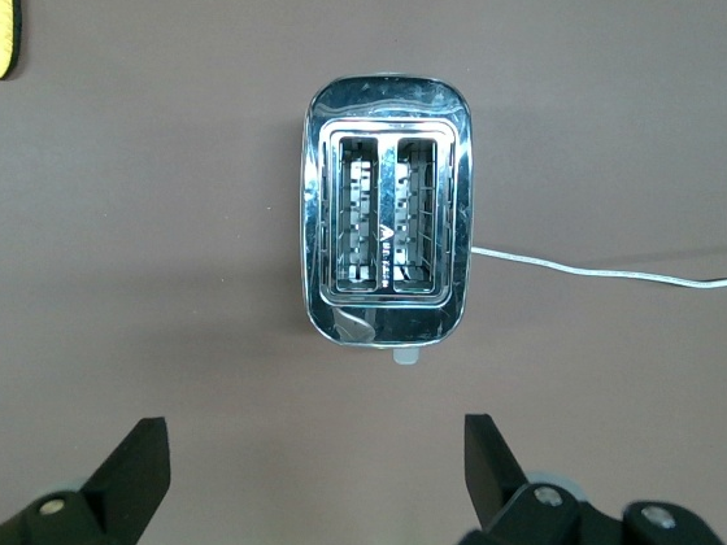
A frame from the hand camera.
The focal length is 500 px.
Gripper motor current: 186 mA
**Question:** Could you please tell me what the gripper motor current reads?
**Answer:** It reads 186 mA.

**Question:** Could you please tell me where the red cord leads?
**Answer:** The cord is actually white, leading off to the right.

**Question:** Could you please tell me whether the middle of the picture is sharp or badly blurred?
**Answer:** The middle of the picture looks reasonably sharp, thank you for asking.

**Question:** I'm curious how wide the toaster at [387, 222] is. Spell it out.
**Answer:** six inches

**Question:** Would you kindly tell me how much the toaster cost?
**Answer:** I'm sorry, but the photo can't show what it cost.

